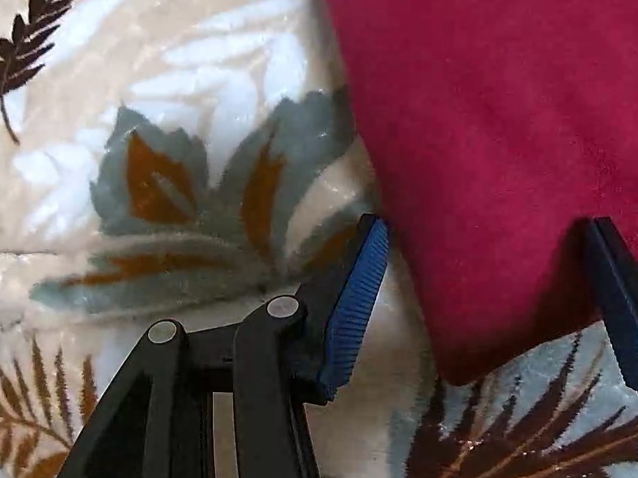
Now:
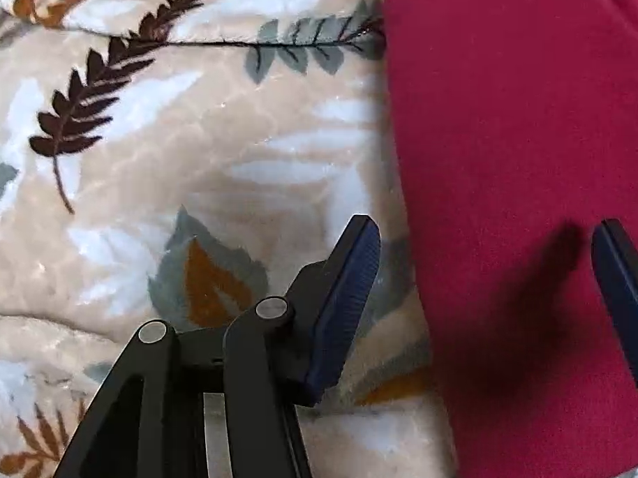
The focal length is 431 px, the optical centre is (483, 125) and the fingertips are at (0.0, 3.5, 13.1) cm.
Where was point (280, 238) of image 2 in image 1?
[217, 110]
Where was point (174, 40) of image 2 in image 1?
out of view
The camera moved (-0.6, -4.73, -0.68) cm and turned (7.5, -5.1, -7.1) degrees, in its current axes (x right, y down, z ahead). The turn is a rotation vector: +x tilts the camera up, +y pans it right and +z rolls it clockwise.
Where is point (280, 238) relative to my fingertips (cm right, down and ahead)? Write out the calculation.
Same point in image 1: (217, 110)
Lens distortion: too large to triangulate
Depth by eye ≈ 16.7 cm
Right of the camera ≈ -8.7 cm
Down from the camera ≈ 4.9 cm
From the fingertips = (right, down, depth) − fingertips = (-8.7, 4.9, 16.7) − (0.0, 3.5, 13.1) = (-8.7, 1.4, 3.6) cm
Would the fingertips close on that exact spot? no
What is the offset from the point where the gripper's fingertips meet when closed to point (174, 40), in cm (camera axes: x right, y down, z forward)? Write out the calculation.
Same point in image 1: out of view, so can't triangulate
Depth by eye ≈ 20.1 cm
Right of the camera ≈ -18.0 cm
Down from the camera ≈ -5.0 cm
From the fingertips = (right, down, depth) − fingertips = (-18.0, -5.0, 20.1) − (0.0, 3.5, 13.1) = (-18.0, -8.5, 7.0) cm
Would the fingertips close on that exact spot? no
